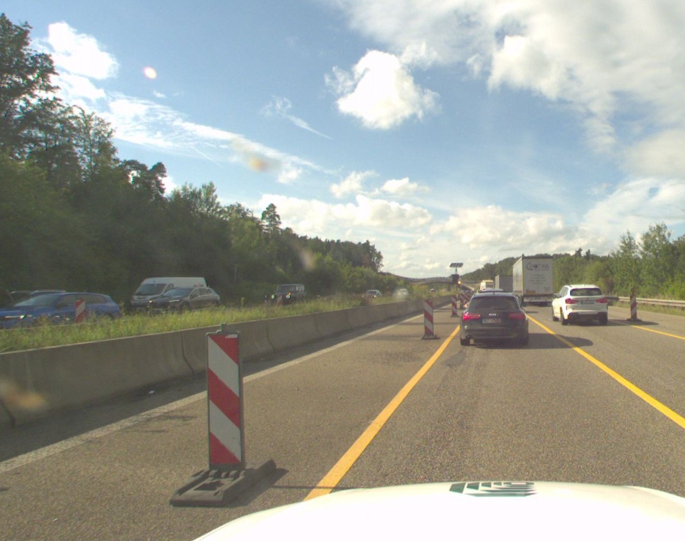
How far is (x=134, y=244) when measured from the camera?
144ft

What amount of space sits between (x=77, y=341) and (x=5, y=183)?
30.1 meters

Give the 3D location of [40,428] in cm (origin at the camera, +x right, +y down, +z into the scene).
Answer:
(-327, 181, 708)

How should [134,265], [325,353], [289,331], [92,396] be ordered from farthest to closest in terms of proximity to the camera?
[134,265]
[289,331]
[325,353]
[92,396]

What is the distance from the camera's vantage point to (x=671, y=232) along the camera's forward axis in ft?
191

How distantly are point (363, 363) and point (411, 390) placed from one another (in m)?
3.40

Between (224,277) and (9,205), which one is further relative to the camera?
(224,277)

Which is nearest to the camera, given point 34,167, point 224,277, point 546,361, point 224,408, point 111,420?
point 224,408

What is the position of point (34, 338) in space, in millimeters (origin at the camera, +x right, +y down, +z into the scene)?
(-4008, 952, 8575)

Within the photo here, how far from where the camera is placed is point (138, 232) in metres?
45.3

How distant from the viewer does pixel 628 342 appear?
12.4 m

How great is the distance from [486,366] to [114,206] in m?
40.9

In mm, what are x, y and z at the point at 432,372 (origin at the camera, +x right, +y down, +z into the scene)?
(1730, 1875, 9466)

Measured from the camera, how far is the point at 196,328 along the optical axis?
454 inches

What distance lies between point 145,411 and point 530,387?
5215mm

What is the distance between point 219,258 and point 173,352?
4953cm

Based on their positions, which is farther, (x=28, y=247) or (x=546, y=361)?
(x=28, y=247)

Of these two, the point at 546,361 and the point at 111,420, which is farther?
the point at 546,361

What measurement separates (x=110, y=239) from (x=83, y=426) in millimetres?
39348

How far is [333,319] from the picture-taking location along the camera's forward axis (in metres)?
19.0

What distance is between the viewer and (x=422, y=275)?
16201mm

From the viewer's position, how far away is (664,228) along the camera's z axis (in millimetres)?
58626

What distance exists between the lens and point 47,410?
7.65 meters
